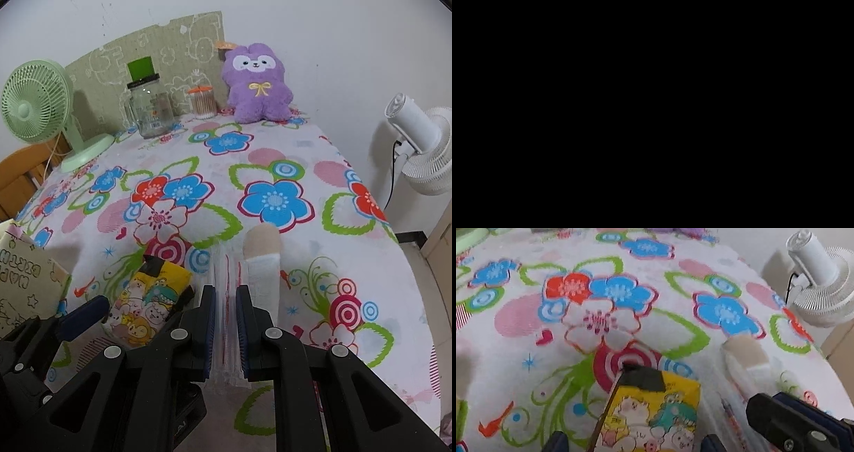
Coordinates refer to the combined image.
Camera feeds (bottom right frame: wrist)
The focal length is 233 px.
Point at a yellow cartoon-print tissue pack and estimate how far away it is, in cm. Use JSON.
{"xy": [650, 443], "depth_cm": 10.7}
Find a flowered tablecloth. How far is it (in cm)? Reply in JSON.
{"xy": [487, 352], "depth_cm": 16.1}
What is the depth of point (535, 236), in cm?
32.5
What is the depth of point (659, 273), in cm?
25.7
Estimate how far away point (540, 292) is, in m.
0.214
